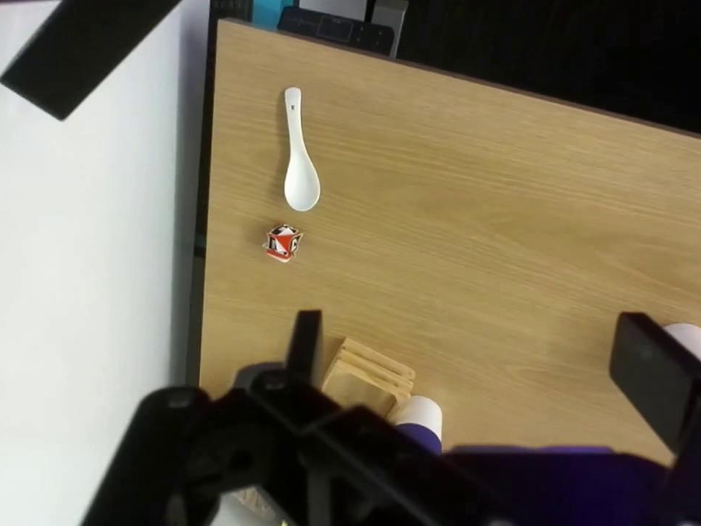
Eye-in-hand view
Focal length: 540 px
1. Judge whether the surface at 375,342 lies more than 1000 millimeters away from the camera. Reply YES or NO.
NO.
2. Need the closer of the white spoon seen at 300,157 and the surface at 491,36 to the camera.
white spoon seen at 300,157
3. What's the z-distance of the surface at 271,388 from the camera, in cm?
11.3
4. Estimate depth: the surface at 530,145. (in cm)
57.2
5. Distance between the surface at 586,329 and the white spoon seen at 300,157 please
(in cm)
40.9
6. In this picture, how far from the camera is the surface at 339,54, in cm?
58.1
